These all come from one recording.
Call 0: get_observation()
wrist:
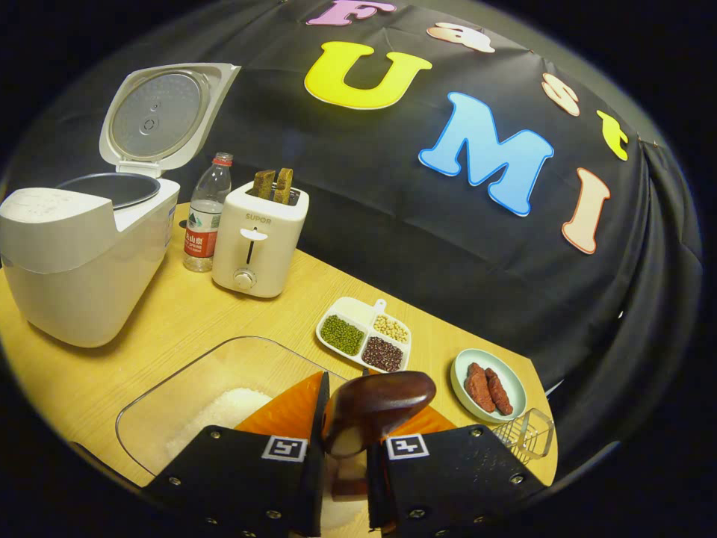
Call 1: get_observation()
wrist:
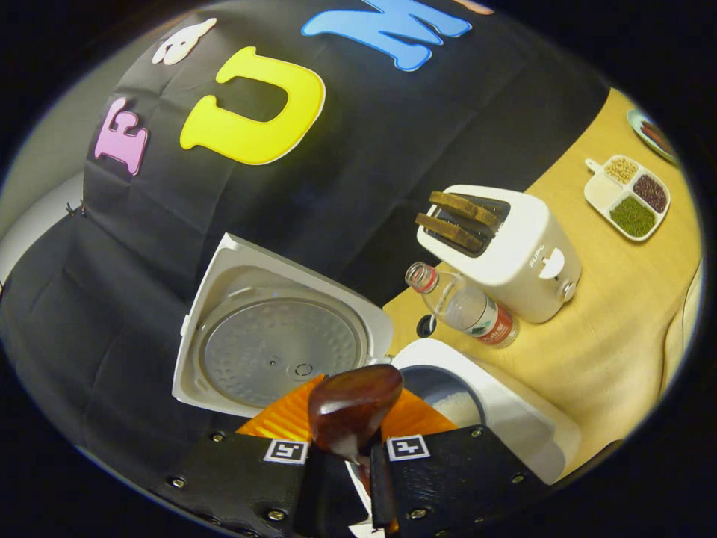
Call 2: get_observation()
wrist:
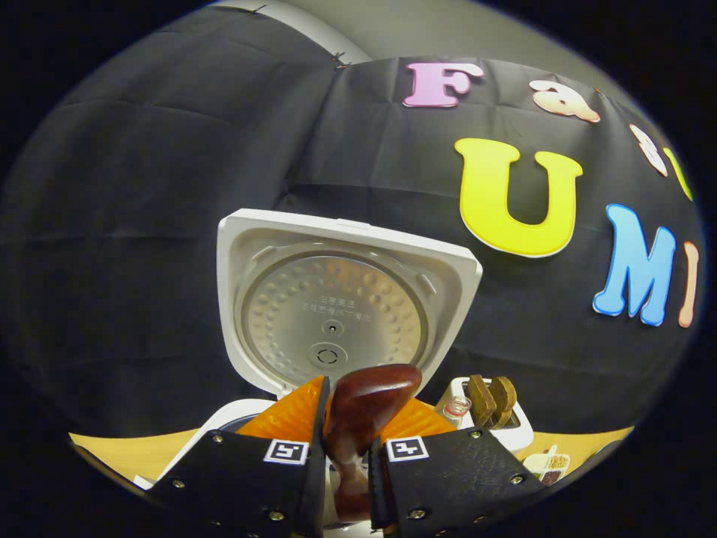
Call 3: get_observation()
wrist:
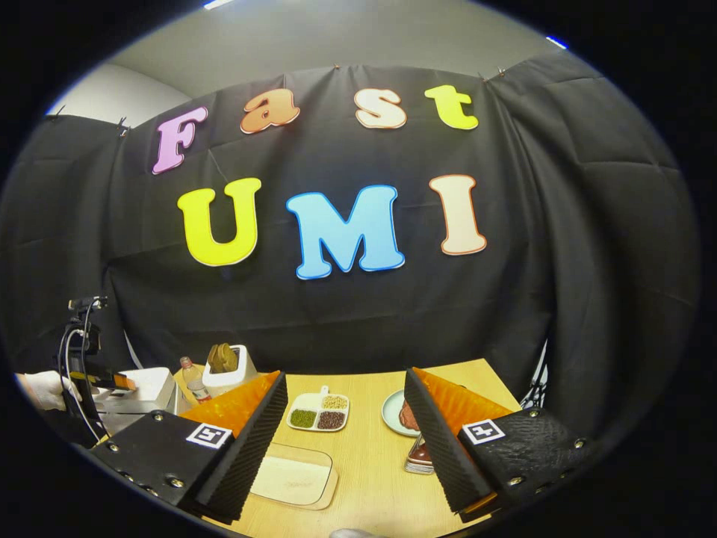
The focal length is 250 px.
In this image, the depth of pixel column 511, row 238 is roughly 75.7 centimetres.
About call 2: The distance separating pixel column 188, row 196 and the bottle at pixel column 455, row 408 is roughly 89.1 centimetres.
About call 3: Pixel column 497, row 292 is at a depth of 77.2 centimetres.
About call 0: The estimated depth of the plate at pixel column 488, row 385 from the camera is 33.8 centimetres.
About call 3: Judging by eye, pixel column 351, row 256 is 74.3 centimetres from the camera.
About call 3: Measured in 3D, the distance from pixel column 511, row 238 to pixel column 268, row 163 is 90.7 centimetres.
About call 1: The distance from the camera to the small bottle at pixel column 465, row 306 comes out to 24.8 centimetres.
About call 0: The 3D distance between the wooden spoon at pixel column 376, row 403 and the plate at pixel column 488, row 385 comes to 41.1 centimetres.
